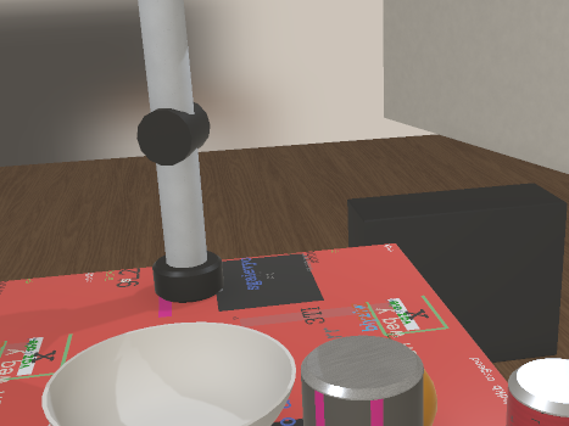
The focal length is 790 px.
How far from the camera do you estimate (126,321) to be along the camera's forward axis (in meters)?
0.797

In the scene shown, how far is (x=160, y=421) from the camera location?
2.008ft

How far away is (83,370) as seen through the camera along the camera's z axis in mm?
622

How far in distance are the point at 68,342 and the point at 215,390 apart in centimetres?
19.1

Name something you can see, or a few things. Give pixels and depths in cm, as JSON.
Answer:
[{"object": "bowl", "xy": [169, 396], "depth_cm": 64.3}]

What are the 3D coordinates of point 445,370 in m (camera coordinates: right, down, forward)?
(0.138, 0.136, 0.669)

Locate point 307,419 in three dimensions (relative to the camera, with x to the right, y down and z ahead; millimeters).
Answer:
(14, 123, 466)

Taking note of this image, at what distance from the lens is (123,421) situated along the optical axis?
61.3 centimetres

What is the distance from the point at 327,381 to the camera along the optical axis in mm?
449

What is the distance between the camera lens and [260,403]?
60.7 cm

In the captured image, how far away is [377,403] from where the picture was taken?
0.437 metres

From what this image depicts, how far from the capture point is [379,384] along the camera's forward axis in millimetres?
443
